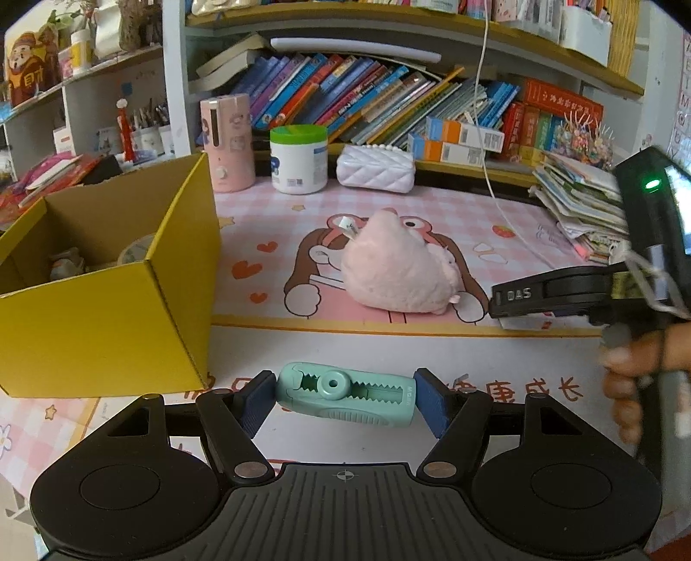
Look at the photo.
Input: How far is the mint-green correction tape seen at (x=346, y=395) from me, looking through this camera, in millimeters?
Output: 136 mm
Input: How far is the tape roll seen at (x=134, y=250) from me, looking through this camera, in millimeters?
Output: 291 mm
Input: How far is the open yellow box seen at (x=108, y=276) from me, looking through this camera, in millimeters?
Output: 137 mm
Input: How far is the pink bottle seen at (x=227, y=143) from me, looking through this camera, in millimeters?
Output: 437 mm
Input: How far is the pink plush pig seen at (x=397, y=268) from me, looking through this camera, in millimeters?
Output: 250 mm
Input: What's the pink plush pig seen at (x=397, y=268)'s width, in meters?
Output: 0.07 m
